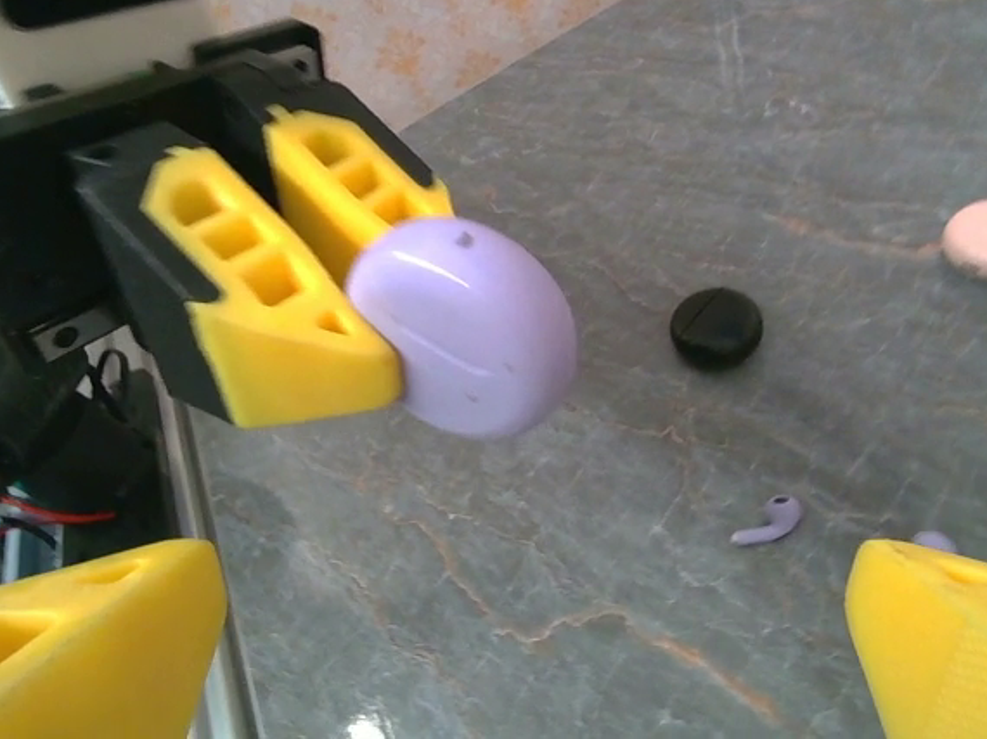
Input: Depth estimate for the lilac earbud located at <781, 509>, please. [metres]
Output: Looks like 0.292 metres.
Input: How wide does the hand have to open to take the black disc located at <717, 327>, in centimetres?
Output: 4.8 centimetres
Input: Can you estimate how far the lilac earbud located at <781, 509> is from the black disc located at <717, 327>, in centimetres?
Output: They're about 10.4 centimetres apart.
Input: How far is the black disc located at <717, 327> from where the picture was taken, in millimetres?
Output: 360 millimetres or so.
